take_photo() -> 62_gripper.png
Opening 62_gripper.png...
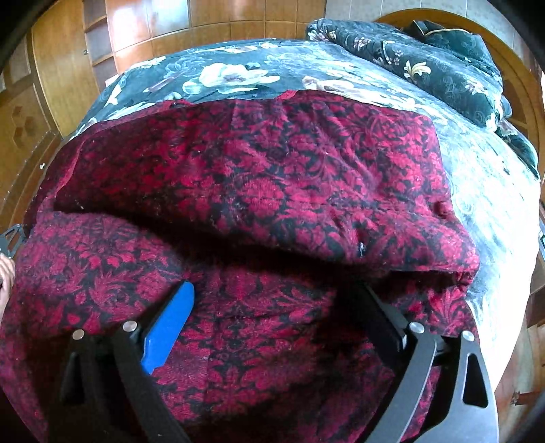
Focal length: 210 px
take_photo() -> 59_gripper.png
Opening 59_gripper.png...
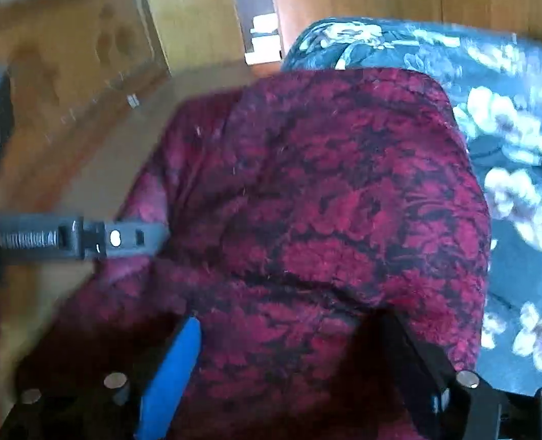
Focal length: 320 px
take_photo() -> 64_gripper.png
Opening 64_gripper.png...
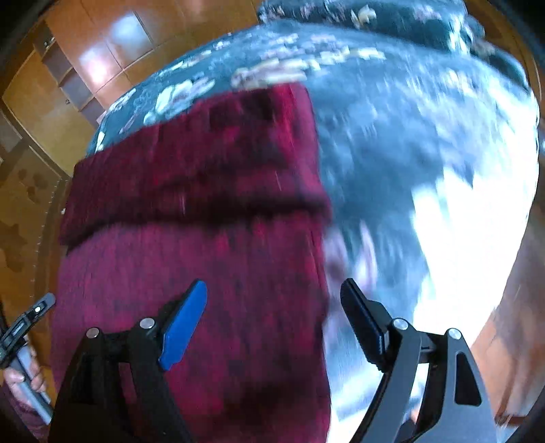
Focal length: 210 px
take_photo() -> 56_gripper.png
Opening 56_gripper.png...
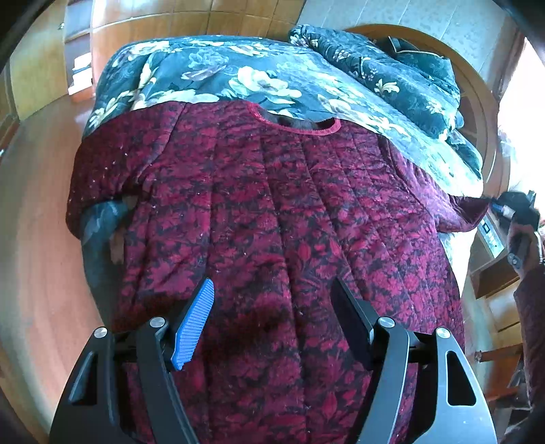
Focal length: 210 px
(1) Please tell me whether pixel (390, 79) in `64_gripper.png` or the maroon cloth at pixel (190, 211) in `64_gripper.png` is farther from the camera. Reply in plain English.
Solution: I think pixel (390, 79) in `64_gripper.png`.
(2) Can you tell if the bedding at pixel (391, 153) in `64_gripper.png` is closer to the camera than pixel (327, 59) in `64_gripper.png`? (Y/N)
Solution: Y
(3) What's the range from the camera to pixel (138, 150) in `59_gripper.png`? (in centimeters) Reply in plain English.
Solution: Its depth is about 156.4 cm.
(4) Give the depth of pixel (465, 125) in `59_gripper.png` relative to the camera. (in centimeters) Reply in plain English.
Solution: Looks like 32.4 cm.
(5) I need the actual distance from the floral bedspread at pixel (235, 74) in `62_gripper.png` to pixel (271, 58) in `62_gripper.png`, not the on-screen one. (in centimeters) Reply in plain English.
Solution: Straight line: 18.8 cm.
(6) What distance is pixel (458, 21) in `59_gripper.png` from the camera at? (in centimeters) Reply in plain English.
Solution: It's 145.5 cm away.
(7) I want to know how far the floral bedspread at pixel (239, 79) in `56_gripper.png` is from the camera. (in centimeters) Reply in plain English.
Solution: Estimated at 38.7 cm.
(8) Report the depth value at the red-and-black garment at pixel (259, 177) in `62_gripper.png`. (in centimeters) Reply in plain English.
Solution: I'd say 11.0 cm.
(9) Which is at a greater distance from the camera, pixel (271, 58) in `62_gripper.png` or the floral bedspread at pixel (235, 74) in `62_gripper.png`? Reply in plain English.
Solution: I think pixel (271, 58) in `62_gripper.png`.
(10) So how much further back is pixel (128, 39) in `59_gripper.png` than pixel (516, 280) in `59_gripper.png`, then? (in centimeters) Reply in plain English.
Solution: Pixel (128, 39) in `59_gripper.png` is farther by 181.8 cm.
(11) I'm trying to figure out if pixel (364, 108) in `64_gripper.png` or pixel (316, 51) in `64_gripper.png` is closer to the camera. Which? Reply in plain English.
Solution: Pretty sure it's pixel (364, 108) in `64_gripper.png`.
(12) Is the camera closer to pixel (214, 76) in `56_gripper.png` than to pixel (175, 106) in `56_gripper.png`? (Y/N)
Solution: N
